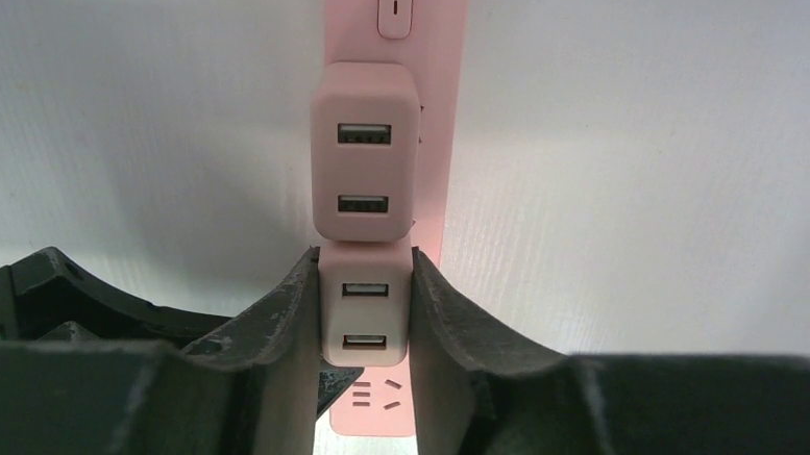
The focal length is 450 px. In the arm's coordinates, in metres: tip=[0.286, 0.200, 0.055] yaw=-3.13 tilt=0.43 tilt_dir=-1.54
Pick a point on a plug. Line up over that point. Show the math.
Plug: at (366, 101)
Where the gripper would land: (366, 256)
Gap right in the image ≈ 0.001 m
Gap up in the image ≈ 0.057 m
Image right, in the arm's axes = (cos(yaw), sin(yaw)) = (cos(-3.13), sin(-3.13)) = (-1.000, -0.012)
Image up, in the arm's axes = (-sin(yaw), cos(yaw)) = (0.012, -1.000)
Move = gap right * image right + gap up * image up = 0.001 * (-1.000, -0.012) + 0.057 * (0.012, -1.000) = (0.000, -0.057) m
Target = tip + move = (0.286, 0.200) + (0.000, -0.057) = (0.286, 0.143) m
Distance to move = sqrt(0.000^2 + (-0.057)^2) = 0.057 m
Lined up before the move (within 0.02 m)? 0.057 >= 0.02, so no
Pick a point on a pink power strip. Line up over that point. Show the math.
Pink power strip: at (372, 412)
Where the gripper would land: (366, 256)
Gap right in the image ≈ 0.002 m
Gap up in the image ≈ -0.099 m
Image right, in the arm's axes = (cos(yaw), sin(yaw)) = (cos(-3.13), sin(-3.13)) = (-1.000, -0.012)
Image up, in the arm's axes = (-sin(yaw), cos(yaw)) = (0.012, -1.000)
Move = gap right * image right + gap up * image up = 0.002 * (-1.000, -0.012) + (-0.099) * (0.012, -1.000) = (-0.003, 0.099) m
Target = tip + move = (0.286, 0.200) + (-0.003, 0.099) = (0.283, 0.299) m
Distance to move = sqrt((-0.003)^2 + 0.099^2) = 0.099 m
Lined up before the move (within 0.02 m)? 0.099 >= 0.02, so no
